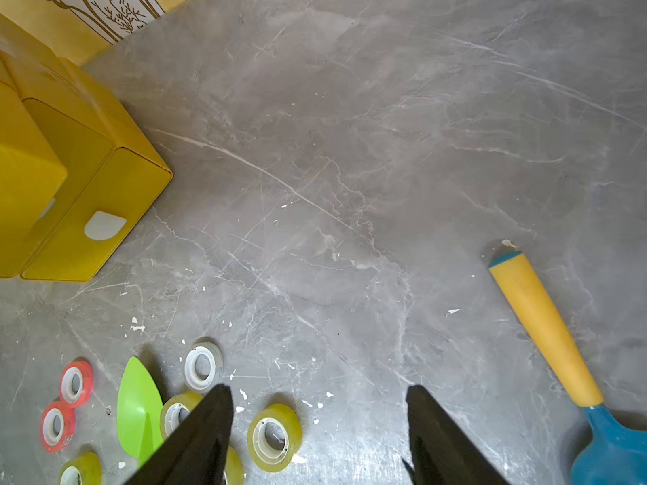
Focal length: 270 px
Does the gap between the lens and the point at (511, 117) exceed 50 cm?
No

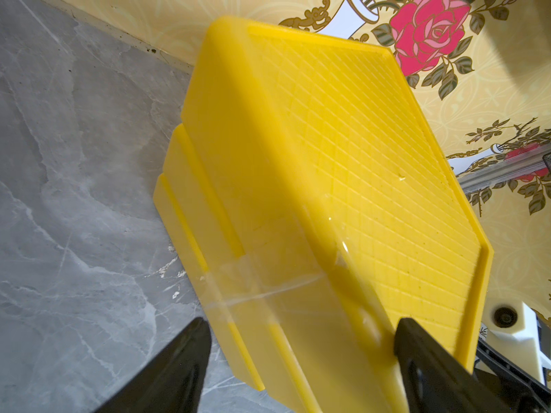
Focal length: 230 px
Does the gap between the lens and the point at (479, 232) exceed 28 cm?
No

